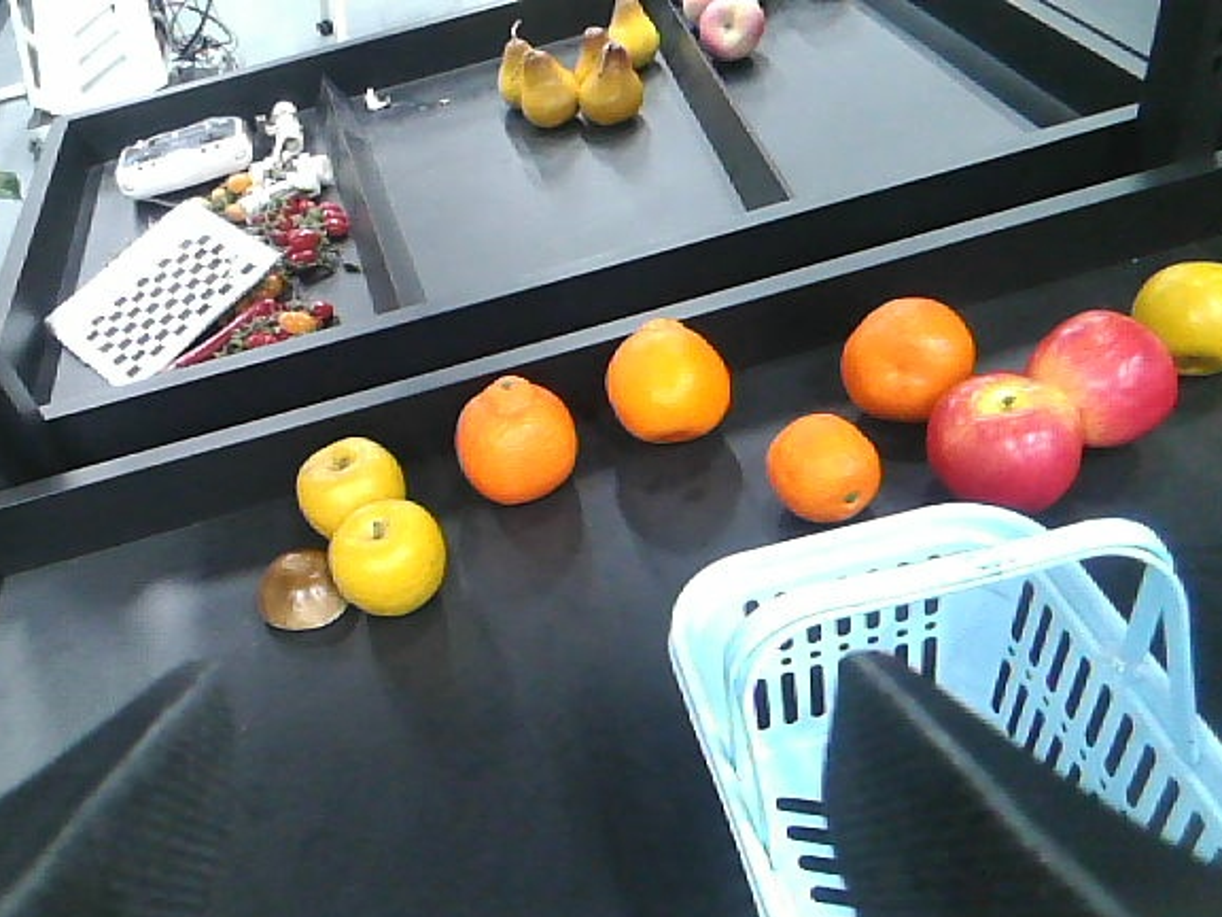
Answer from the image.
Benchmarked against the apple at (1116, 370), is the basket at (877, 578) farther or closer from the viewer's standpoint?

closer

From the viewpoint of the camera, is the apple at (1116, 370) to the right or left of the basket at (877, 578)?

right

Which way, up or down in the image, would the apple at (1116, 370) have to slide to end up at the basket at (877, 578)?

down

Is the apple at (1116, 370) narrow enough for the jaws at an opening of 20 centimeters?

yes

